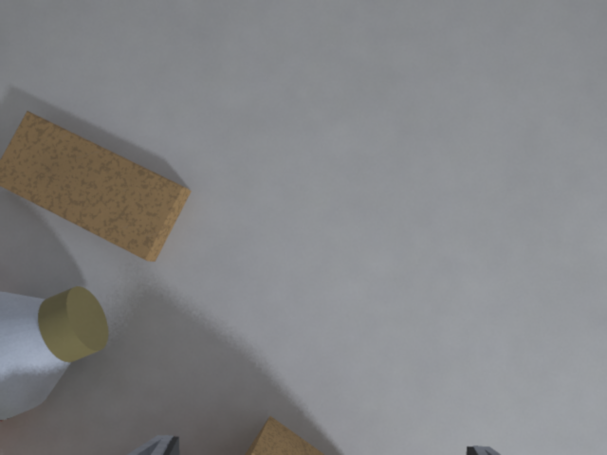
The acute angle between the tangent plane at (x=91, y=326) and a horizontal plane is 90°.
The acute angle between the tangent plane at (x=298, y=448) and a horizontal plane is 90°.
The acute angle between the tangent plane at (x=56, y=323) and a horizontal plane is 4°.
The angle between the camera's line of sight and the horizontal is 83°.
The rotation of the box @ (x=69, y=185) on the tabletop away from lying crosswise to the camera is 26°.
